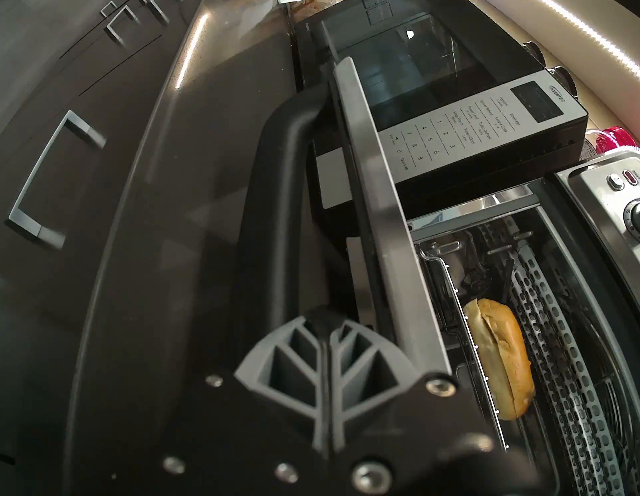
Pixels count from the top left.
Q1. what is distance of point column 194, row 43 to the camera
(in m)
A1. roughly 0.22 metres

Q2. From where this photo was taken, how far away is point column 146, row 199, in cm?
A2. roughly 14 centimetres

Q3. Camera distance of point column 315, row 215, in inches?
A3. roughly 14 inches

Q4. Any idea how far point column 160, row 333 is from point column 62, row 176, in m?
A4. roughly 0.16 metres

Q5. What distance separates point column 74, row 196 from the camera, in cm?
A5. roughly 19 centimetres

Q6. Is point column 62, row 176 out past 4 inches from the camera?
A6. yep

